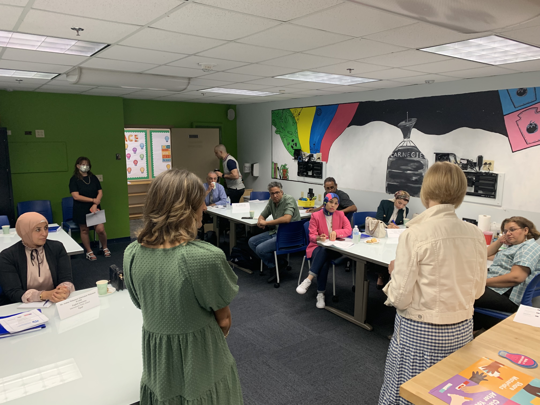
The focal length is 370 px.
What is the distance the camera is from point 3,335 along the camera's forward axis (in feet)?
6.38

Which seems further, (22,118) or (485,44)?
(22,118)

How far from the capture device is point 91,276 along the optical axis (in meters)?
5.29

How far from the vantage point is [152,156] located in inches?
382

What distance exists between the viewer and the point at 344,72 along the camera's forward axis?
4.28m

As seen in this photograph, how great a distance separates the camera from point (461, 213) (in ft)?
16.2

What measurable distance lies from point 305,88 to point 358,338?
3.78 metres

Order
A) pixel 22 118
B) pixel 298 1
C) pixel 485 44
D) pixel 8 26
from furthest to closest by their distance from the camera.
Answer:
pixel 22 118 → pixel 485 44 → pixel 8 26 → pixel 298 1

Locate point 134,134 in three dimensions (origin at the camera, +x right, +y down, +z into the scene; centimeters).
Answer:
(-342, -171, 942)

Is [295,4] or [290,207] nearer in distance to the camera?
[295,4]

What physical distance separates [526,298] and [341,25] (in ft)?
8.18

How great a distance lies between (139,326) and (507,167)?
175 inches

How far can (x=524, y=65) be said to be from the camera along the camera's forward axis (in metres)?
3.75

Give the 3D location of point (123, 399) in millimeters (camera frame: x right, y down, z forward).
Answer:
(-587, 790, 1498)

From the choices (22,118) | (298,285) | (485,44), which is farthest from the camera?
(22,118)

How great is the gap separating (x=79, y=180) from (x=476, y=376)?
597 cm

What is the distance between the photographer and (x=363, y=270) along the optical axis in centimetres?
372

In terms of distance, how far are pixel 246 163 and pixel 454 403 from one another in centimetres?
758

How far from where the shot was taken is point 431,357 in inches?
72.6

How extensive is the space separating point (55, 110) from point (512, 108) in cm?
682

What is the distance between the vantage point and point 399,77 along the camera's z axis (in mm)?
4594

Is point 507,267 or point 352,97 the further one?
point 352,97

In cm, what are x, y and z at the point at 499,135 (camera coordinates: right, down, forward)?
(277, -81, 450)
